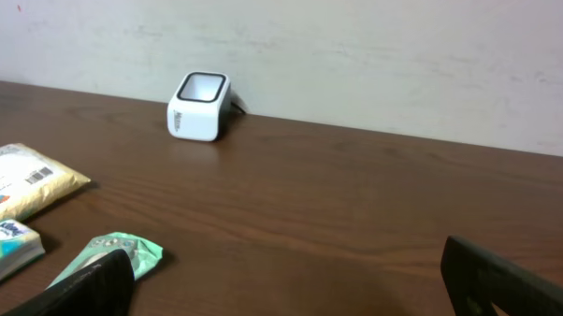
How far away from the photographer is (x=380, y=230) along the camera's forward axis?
35.5 centimetres

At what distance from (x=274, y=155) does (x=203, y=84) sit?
183 mm

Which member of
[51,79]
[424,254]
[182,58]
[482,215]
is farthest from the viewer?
[51,79]

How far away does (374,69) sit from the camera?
21.37 inches

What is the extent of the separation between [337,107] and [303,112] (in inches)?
2.62

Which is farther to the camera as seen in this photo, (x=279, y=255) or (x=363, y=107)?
(x=363, y=107)

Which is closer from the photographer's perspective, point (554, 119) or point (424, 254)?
point (424, 254)

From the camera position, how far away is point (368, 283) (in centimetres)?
28.9

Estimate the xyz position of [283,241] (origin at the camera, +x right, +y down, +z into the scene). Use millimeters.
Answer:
(3, 91, 331)

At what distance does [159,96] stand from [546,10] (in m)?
0.696

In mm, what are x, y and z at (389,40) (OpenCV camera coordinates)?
(183, -199, 516)

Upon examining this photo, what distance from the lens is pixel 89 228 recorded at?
32.7cm

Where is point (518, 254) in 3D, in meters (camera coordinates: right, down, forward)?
(0.264, 0.108, 0.335)

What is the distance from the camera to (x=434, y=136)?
1.893 ft

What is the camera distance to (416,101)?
55.4 centimetres

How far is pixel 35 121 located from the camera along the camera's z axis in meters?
0.542

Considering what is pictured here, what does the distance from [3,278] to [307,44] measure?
51.0 centimetres

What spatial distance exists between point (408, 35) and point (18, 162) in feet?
1.911

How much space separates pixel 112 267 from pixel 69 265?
0.780ft

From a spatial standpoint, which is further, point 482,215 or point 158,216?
point 482,215

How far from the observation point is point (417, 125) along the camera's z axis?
0.574 metres

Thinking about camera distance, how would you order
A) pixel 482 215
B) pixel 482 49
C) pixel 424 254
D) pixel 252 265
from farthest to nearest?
pixel 482 49
pixel 482 215
pixel 424 254
pixel 252 265

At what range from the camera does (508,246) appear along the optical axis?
1.134ft
